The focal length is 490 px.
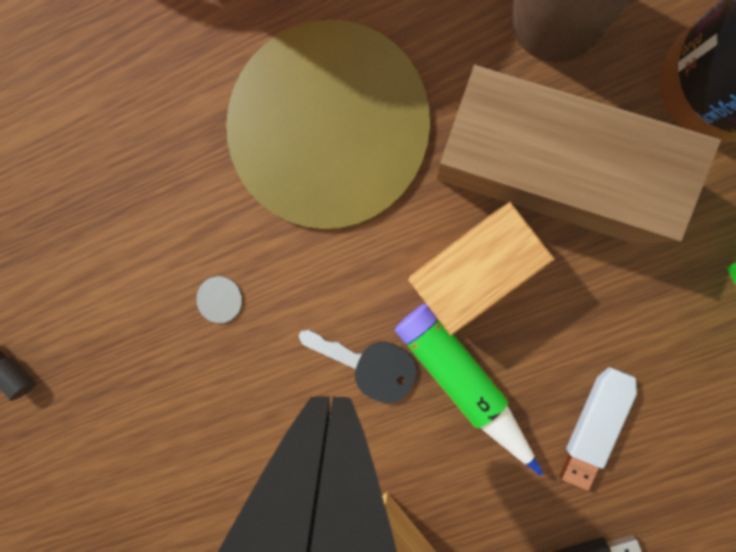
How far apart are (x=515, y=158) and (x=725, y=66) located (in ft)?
0.24

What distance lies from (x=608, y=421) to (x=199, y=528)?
19.7 cm

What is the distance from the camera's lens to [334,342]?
0.23 m

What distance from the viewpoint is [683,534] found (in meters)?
0.21

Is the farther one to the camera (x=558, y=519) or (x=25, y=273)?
(x=25, y=273)

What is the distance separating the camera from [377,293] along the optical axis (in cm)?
22.4

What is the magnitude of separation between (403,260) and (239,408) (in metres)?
0.10

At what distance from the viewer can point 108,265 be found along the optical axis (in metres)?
0.24

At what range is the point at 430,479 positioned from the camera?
0.23 m

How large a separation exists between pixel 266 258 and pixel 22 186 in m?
0.13

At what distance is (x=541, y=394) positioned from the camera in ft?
0.71

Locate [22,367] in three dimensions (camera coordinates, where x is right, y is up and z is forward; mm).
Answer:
(-171, -45, 242)

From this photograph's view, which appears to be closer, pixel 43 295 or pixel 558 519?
pixel 558 519

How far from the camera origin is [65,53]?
23.5 centimetres

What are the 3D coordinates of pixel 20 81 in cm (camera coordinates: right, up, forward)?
(-16.9, 9.5, 23.8)

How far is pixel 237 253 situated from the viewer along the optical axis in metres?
0.23
